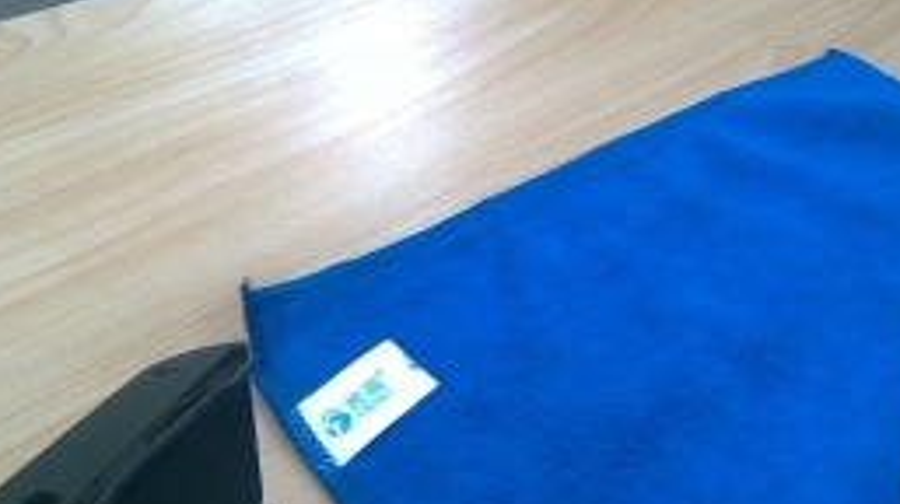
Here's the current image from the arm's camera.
Q1. Quick one: depth of the small white tag, in millimeters? Tell me briefly.
A1. Roughly 210 mm from the viewpoint.

